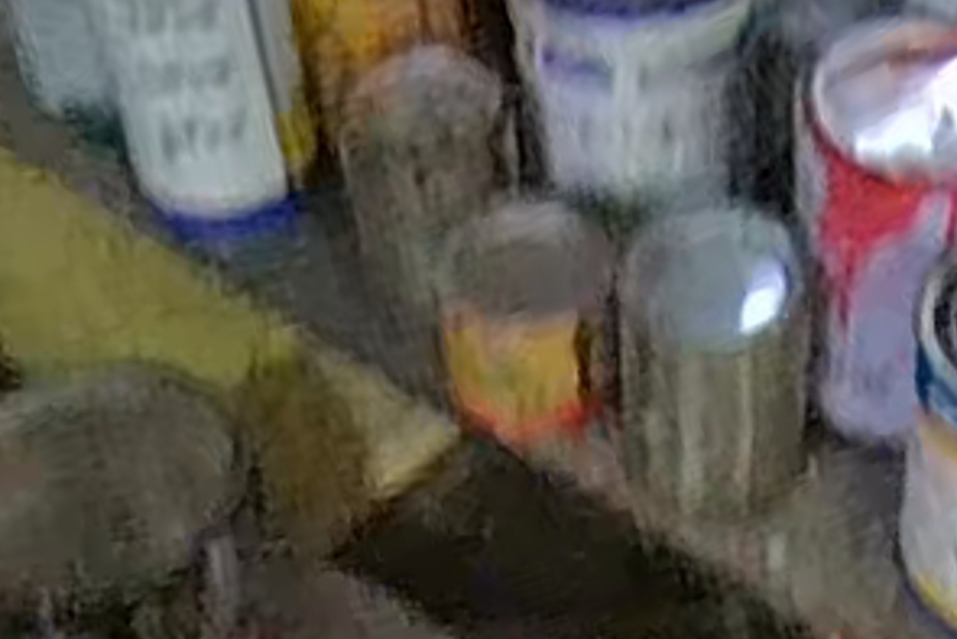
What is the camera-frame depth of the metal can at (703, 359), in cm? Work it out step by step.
Edges: (719, 197), (719, 518)
Actual size across the line of sight ≈ 12.4 cm
Apparent size = 518 − 197 = 321 px
Focal length ≈ 1840 px
Distance = focal length × actual size / apparent size = 1840 × 12.4 / 321 = 71.1 cm
